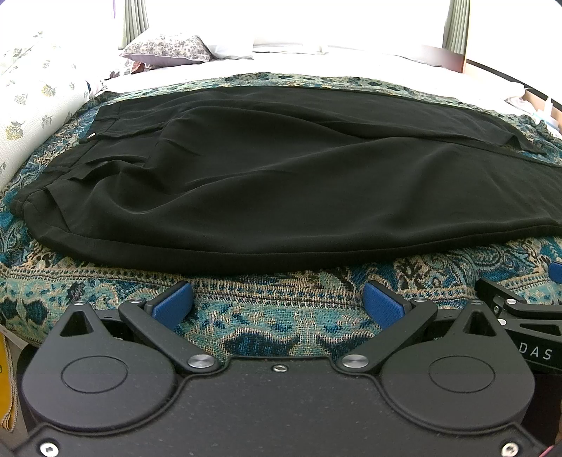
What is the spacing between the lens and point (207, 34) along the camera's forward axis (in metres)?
0.833

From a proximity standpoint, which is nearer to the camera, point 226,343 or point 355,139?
point 226,343

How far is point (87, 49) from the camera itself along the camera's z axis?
945mm

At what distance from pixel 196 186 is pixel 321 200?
10.2cm

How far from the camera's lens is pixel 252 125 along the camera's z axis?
0.278 m

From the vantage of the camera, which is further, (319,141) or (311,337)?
(319,141)

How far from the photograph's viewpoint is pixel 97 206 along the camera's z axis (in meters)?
0.174

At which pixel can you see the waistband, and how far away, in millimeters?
(67, 169), 241 millimeters

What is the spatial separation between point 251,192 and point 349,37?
1654 millimetres

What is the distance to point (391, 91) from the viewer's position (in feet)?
1.696

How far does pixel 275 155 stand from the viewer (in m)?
0.252

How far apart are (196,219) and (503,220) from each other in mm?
277

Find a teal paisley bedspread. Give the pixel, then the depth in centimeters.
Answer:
(274,316), 13.2 centimeters

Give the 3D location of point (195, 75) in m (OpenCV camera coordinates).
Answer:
(-0.252, -0.437, 0.671)

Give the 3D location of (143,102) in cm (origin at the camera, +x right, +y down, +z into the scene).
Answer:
(-25.5, -22.2, 40.8)

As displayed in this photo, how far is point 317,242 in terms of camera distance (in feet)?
0.522

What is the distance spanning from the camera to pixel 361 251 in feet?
0.513

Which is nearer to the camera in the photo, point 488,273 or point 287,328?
point 287,328

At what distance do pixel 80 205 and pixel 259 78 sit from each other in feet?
1.640
